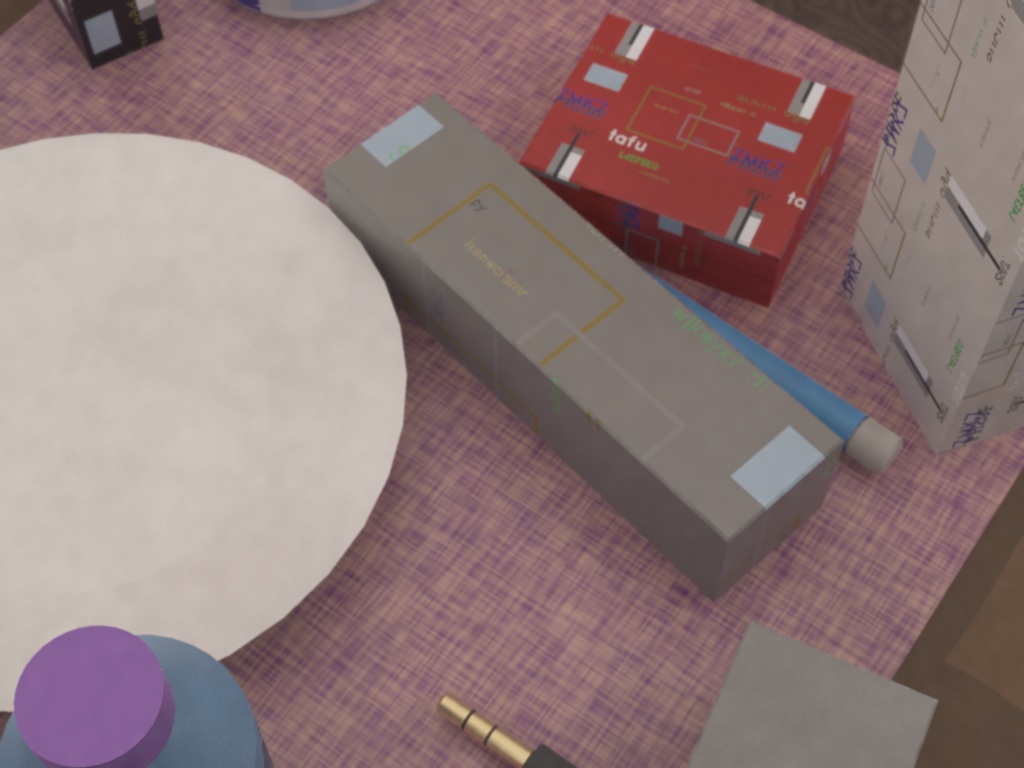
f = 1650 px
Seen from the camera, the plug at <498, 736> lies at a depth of 17.4 inches.
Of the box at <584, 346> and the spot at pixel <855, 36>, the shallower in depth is the box at <584, 346>.
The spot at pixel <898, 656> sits 18.3 inches from the camera.
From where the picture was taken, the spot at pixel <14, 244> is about 20.8 inches away.
